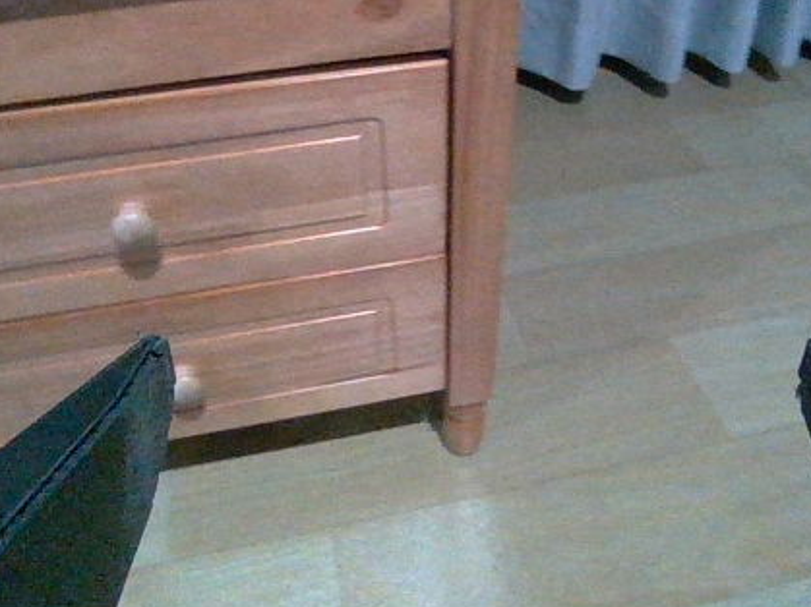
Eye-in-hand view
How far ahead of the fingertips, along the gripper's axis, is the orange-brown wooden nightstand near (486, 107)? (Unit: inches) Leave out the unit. 13
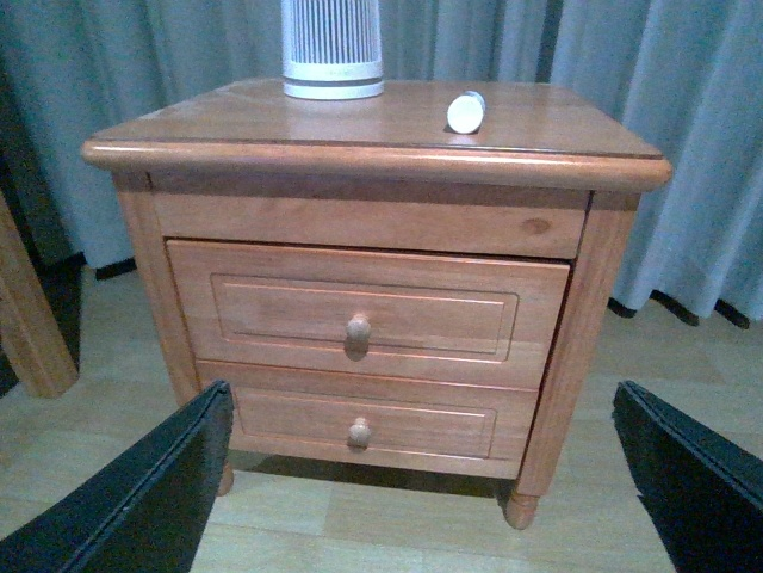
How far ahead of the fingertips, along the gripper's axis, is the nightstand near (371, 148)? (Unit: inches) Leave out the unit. 12
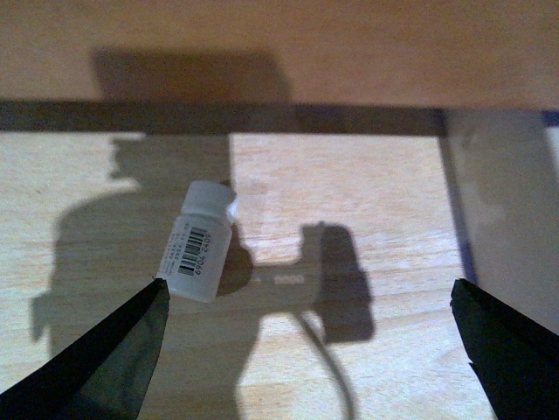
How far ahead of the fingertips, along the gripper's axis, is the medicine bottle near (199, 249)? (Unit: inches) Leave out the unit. 2
